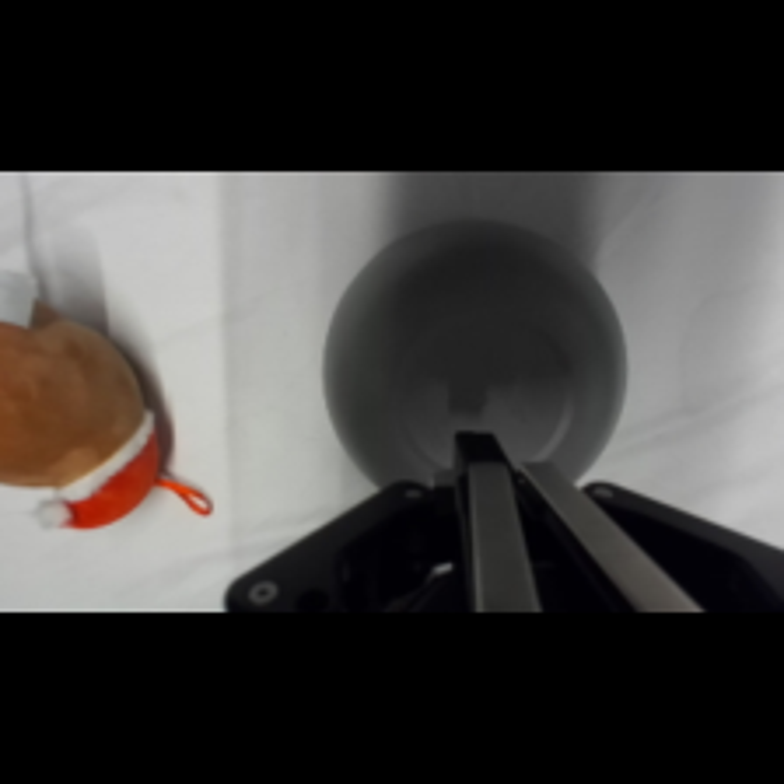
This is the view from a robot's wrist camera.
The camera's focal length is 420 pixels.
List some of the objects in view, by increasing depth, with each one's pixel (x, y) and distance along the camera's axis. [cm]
gray bowl: [470, 323]; 19.3 cm
brown plush toy: [78, 435]; 20.9 cm

